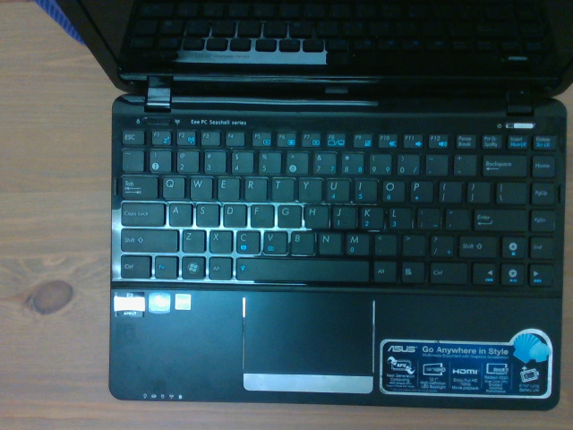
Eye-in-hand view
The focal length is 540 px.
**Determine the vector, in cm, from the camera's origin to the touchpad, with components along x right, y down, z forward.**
(1.3, 8.2, 33.4)

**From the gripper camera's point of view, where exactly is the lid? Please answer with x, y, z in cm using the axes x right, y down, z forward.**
(5.7, -10.1, 34.3)

